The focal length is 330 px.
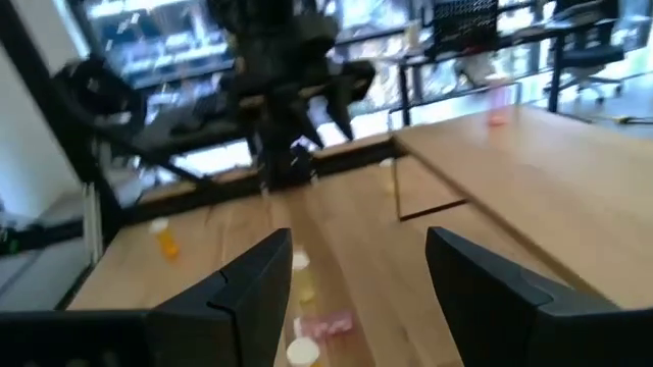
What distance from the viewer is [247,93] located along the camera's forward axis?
1.207 feet

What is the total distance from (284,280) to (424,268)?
0.37m

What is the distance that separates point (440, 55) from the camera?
231.7 cm

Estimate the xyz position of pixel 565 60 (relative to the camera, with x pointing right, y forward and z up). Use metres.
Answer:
(2.063, 2.898, 1.093)

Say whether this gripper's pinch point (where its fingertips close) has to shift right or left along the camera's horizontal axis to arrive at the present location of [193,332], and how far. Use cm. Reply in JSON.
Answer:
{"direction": "left", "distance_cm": 3.0}

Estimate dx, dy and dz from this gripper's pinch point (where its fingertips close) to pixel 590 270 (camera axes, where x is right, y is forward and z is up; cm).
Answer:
(14.5, 8.8, -3.4)

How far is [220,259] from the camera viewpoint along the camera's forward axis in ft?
1.71

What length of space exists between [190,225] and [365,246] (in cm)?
35.6

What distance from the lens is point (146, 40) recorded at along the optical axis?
3309mm

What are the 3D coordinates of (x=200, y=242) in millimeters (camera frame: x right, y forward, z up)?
(-232, 577, -102)

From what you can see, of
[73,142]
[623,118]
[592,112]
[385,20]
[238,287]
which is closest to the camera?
[238,287]

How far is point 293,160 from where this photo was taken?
27.83 inches

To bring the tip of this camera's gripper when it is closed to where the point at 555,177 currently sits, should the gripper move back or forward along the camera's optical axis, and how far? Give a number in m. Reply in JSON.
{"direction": "forward", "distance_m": 0.183}

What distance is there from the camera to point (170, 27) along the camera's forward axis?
3302 mm

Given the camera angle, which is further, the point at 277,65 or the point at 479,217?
the point at 479,217

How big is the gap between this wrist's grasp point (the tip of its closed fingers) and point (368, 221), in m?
0.44

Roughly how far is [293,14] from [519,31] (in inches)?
110.00

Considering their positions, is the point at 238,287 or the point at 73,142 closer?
the point at 238,287

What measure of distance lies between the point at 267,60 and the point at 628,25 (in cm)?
409.5

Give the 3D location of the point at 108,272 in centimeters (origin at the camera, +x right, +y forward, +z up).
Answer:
(-37.0, 54.1, -14.7)

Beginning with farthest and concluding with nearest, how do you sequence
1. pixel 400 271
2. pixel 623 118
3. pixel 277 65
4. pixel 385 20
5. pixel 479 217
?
pixel 385 20 > pixel 623 118 > pixel 479 217 > pixel 400 271 > pixel 277 65

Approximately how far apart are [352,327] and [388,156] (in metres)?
0.45

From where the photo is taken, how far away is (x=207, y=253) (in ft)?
1.78

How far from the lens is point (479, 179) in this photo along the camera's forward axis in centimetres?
31.2

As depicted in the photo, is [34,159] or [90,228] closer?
[90,228]

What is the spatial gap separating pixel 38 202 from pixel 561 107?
463.7cm

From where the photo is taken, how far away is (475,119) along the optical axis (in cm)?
44.9
